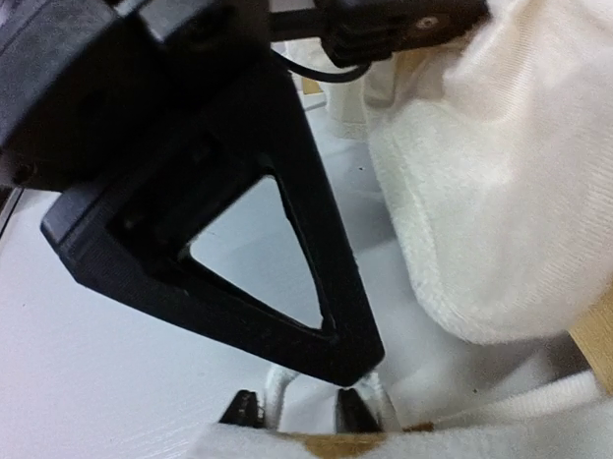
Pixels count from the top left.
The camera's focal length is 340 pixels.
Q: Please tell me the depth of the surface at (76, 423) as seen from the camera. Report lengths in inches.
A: The distance from the camera to the surface at (76, 423) is 4.4 inches.
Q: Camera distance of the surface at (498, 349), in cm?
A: The surface at (498, 349) has a depth from the camera of 12.5 centimeters.
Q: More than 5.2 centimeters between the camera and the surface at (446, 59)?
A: Yes.
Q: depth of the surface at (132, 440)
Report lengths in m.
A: The surface at (132, 440) has a depth from the camera of 0.108 meters.
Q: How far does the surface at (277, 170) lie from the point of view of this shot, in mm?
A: The range from the camera to the surface at (277, 170) is 68 millimeters.
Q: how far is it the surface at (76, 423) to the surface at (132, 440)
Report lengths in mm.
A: The distance separating the surface at (76, 423) and the surface at (132, 440) is roughly 33 millimeters.
